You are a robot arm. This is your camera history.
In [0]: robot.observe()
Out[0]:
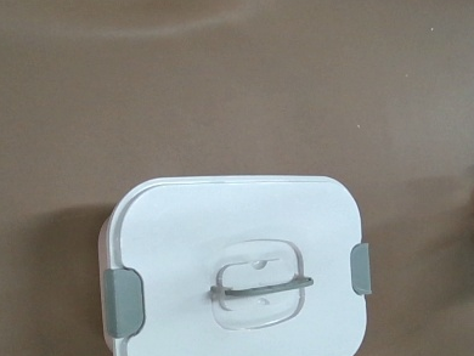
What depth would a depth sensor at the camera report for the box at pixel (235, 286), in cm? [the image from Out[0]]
49.9 cm

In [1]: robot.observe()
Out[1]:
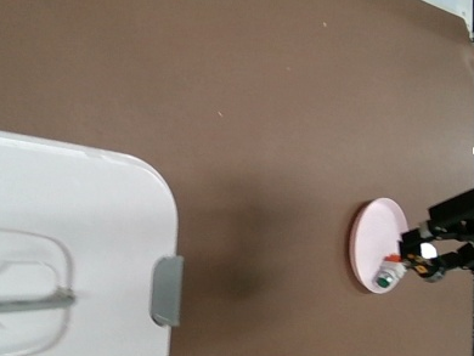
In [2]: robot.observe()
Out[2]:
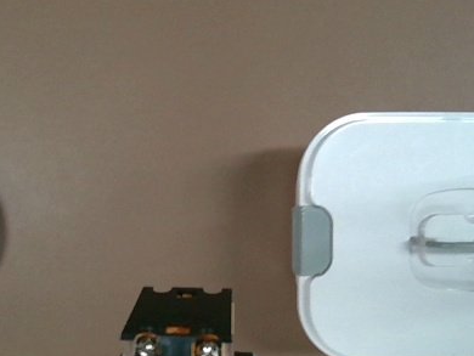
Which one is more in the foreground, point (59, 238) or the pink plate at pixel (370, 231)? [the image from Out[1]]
point (59, 238)

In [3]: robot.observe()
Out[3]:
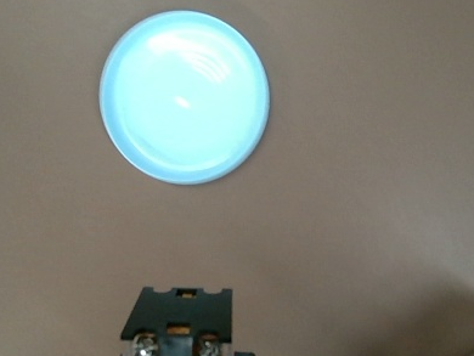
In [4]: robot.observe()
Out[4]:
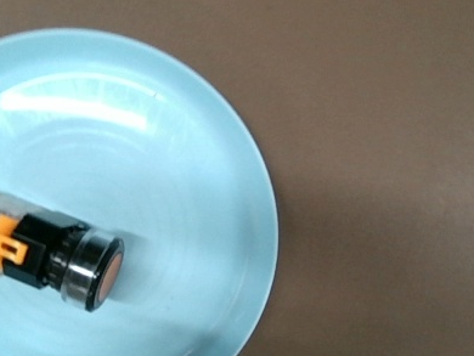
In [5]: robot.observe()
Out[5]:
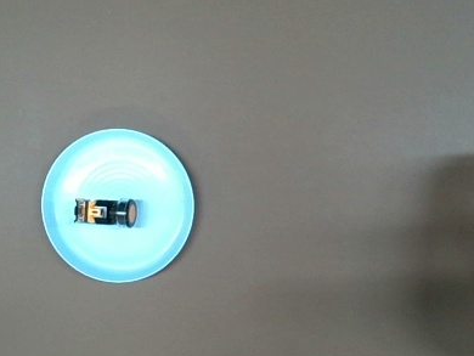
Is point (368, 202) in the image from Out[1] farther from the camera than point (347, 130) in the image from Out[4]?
yes

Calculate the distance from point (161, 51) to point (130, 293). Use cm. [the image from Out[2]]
30.1 cm

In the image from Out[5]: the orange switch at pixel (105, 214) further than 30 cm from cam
yes

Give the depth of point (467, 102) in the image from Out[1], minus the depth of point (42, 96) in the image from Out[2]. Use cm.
61.2 cm

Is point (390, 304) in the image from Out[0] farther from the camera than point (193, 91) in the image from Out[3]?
yes

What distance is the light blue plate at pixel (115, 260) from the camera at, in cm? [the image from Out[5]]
57.6 cm

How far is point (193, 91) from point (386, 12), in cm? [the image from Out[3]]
22.8 cm

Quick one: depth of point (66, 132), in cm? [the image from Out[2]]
57.6 cm

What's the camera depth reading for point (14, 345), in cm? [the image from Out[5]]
57.6 cm

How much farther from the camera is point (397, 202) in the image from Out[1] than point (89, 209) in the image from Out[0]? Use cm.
39.1 cm

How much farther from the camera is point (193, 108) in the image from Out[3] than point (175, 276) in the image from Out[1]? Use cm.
12.1 cm

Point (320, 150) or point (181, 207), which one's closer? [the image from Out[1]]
point (181, 207)

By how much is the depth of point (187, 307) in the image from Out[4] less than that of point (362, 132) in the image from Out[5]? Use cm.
36.0 cm

